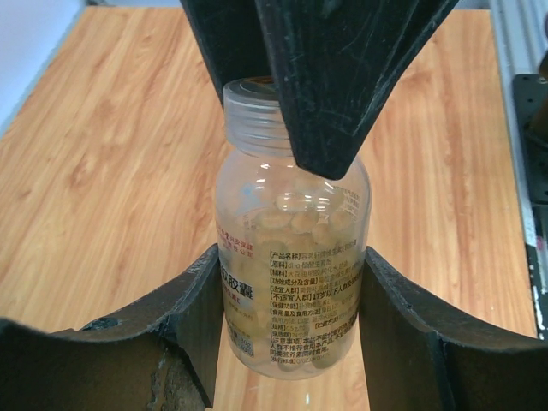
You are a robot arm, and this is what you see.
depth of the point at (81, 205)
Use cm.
around 48.6cm
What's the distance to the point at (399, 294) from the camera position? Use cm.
around 9.4cm
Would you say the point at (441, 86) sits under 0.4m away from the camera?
no
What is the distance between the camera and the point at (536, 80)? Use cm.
around 47.1cm
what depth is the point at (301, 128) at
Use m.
around 0.079m
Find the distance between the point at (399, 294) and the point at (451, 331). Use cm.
around 2.6cm
